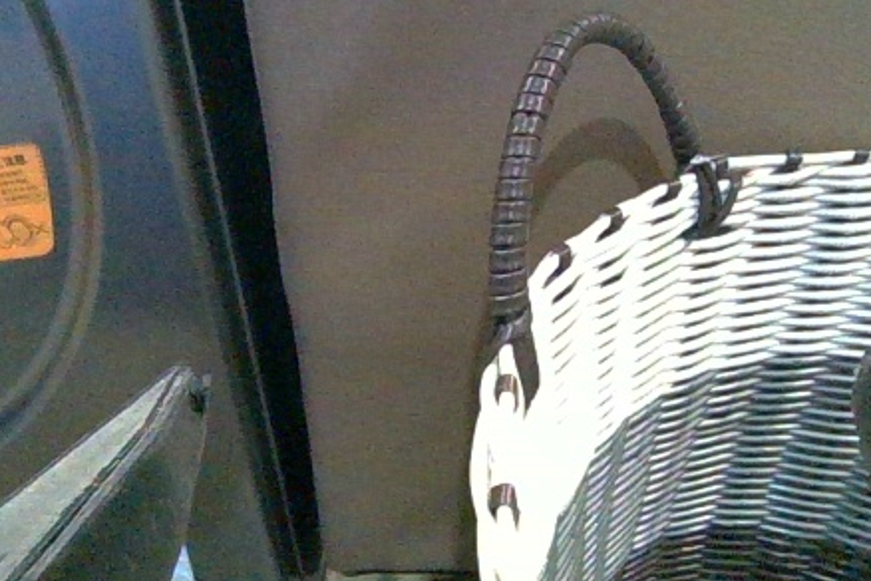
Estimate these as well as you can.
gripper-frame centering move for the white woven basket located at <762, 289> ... 14.5 cm right and 16.0 cm down
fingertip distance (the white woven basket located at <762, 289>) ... 31.9 cm
